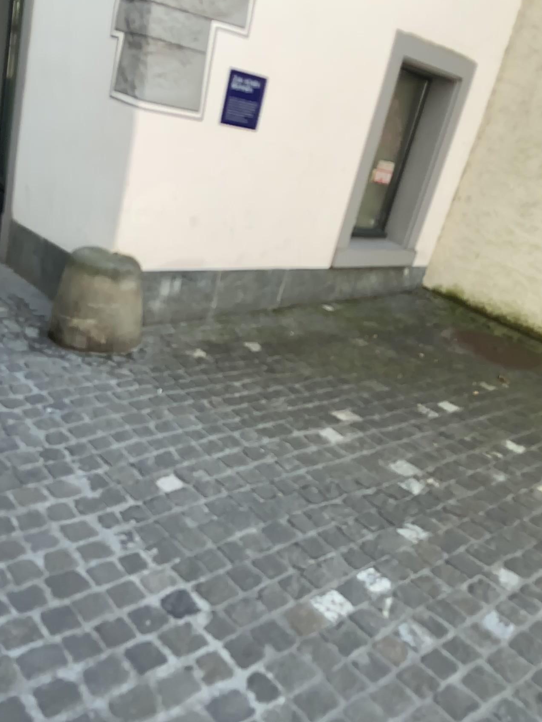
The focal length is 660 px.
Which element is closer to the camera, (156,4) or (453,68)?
(156,4)

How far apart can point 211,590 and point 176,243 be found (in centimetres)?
219

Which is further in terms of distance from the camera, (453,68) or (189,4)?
(453,68)

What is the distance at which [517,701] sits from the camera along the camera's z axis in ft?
5.80

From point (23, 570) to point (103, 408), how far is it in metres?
1.04

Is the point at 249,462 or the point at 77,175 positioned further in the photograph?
the point at 77,175

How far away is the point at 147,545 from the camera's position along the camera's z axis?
2095 mm

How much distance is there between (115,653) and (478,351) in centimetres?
362

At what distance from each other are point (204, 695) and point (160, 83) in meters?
2.77

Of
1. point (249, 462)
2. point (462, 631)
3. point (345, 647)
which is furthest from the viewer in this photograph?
point (249, 462)

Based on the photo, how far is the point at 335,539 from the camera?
2.30 meters

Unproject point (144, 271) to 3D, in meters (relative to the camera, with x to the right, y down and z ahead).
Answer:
(-0.68, -0.48, 3.56)

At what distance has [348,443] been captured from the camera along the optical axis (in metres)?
2.98

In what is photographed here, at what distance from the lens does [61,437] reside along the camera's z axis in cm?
258

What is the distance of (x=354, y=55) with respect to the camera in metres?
4.03

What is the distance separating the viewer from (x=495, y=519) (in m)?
2.60

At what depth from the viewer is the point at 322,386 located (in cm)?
353

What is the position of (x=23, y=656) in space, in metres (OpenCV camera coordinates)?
(-0.60, 0.72, 1.62)

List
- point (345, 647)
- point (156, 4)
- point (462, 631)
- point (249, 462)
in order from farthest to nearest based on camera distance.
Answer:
point (156, 4)
point (249, 462)
point (462, 631)
point (345, 647)

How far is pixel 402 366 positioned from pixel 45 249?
236 centimetres

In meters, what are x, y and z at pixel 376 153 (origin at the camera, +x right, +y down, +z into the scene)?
(0.76, -1.48, 4.75)

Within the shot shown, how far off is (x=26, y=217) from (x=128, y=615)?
3.33 m

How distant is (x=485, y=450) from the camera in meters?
3.18
